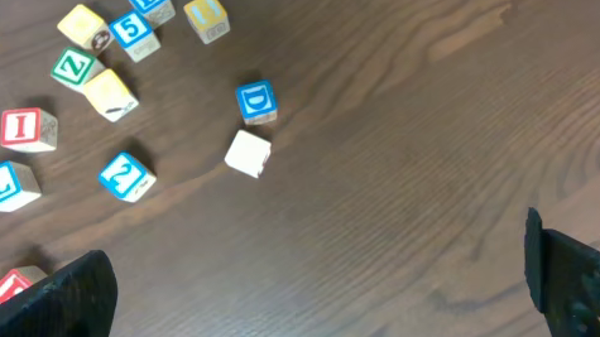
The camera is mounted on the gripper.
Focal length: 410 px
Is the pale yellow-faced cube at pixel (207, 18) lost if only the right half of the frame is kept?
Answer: Yes
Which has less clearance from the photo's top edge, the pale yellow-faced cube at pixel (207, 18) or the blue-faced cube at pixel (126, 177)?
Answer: The pale yellow-faced cube
